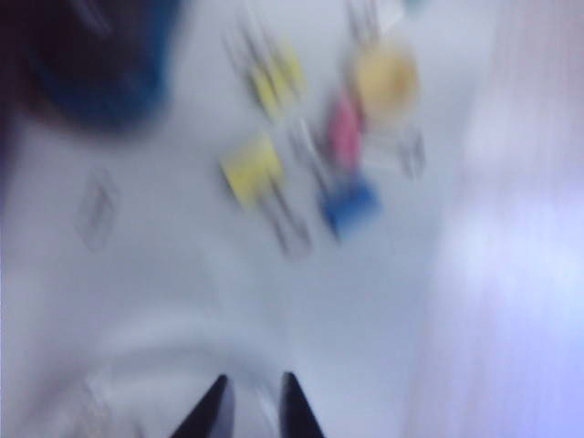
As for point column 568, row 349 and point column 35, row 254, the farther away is point column 568, row 349.
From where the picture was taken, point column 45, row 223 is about 179 mm away.
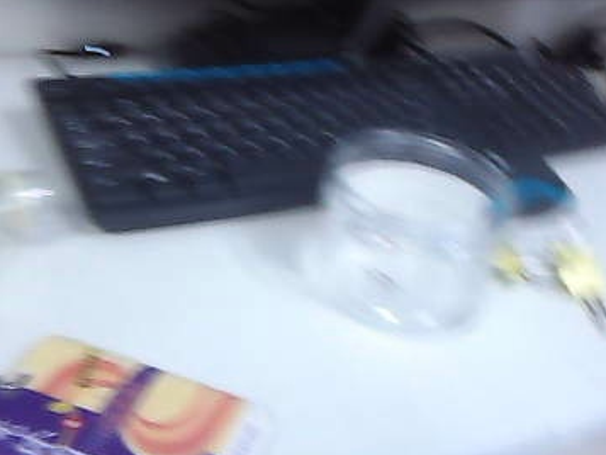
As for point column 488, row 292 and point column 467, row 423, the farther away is point column 488, row 292.
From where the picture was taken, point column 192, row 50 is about 588 mm away.
